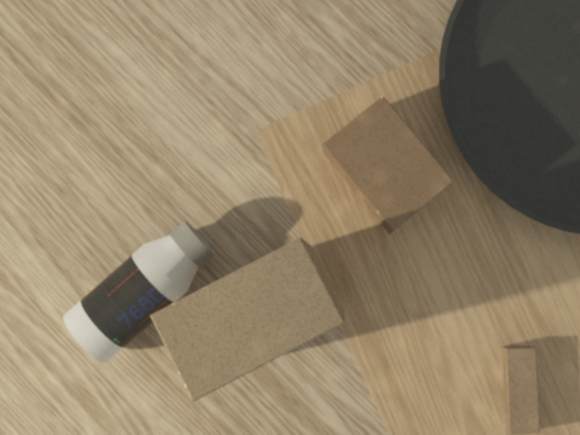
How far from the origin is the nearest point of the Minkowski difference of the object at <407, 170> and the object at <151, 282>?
Around 10.0 centimeters
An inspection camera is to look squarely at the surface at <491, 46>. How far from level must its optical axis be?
Around 90 deg
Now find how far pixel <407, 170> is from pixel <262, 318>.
Around 16.8 centimeters
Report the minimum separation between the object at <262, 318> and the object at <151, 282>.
Around 1.0 centimeters
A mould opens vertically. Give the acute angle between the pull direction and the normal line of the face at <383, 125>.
Around 0 deg
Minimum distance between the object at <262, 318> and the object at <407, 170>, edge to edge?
Around 4.6 centimeters
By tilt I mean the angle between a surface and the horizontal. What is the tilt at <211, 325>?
Around 0 deg
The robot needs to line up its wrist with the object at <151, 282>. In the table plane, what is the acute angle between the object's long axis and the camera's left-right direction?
Around 42 deg
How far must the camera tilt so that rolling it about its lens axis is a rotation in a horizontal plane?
Around 5 deg
